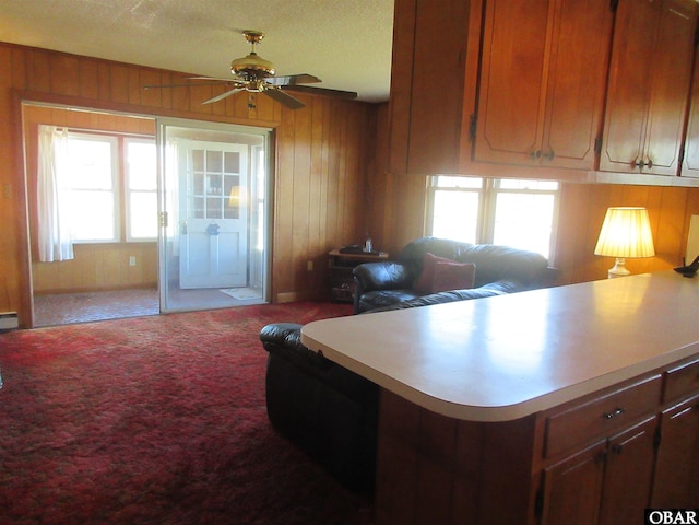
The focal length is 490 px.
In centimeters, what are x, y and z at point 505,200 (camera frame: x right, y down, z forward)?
(160, -64, 503)

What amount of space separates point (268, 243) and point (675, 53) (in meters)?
4.45

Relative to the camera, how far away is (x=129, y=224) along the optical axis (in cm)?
666

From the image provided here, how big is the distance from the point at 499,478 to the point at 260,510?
1.29 metres

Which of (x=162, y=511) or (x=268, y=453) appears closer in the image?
(x=162, y=511)

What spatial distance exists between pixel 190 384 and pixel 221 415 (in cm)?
56

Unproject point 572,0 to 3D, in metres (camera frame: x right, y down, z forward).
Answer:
(0.86, -1.00, 1.87)

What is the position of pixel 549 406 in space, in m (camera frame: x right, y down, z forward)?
(0.50, 0.36, 1.21)

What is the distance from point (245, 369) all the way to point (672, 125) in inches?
125

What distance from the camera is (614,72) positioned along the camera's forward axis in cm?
208

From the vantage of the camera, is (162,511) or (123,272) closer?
(162,511)

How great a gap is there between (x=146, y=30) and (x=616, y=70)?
3300mm

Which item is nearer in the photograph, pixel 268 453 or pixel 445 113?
pixel 445 113

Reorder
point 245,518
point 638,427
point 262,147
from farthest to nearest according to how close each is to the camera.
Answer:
point 262,147 → point 245,518 → point 638,427

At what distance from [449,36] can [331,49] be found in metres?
2.70

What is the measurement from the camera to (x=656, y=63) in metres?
2.32

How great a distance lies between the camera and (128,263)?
669 centimetres

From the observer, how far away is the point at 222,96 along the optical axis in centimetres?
405

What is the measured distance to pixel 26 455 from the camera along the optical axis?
2520 millimetres

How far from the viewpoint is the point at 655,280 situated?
113 inches

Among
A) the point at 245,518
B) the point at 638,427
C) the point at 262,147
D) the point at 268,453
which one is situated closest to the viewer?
the point at 638,427

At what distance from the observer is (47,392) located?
3.27 meters

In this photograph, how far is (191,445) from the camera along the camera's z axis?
267cm
